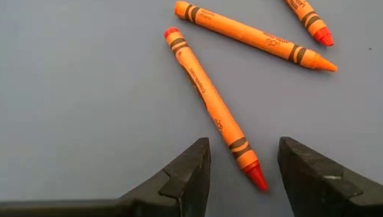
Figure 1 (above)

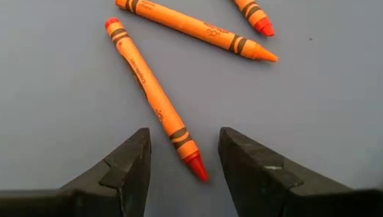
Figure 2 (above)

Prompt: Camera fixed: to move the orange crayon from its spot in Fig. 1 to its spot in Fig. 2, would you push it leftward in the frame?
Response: yes

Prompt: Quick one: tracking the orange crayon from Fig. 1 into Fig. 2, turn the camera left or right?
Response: left

